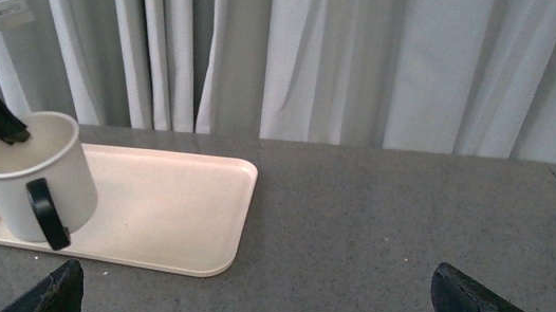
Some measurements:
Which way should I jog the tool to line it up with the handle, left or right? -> left
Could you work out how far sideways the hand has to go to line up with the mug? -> left 16.8cm
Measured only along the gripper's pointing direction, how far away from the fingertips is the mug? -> about 23.3cm
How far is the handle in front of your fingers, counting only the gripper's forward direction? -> about 21.4cm
